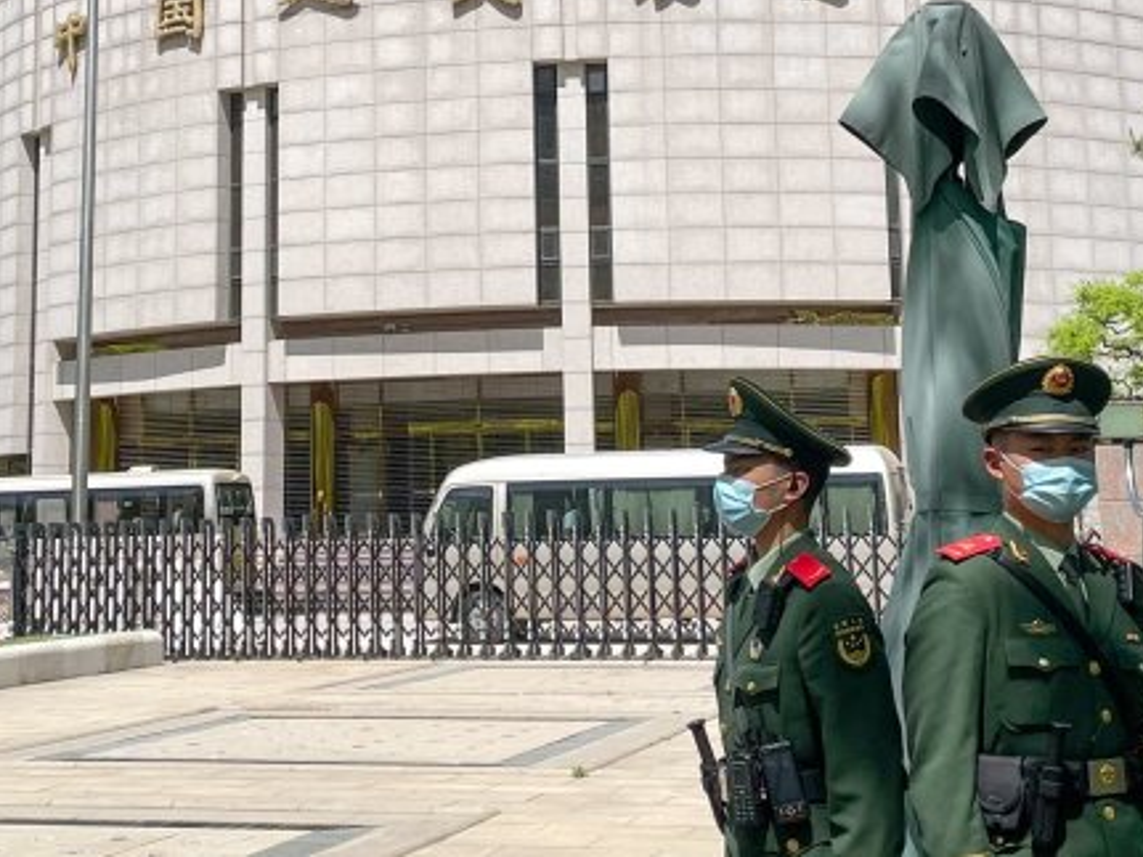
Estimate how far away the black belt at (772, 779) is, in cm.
484.8
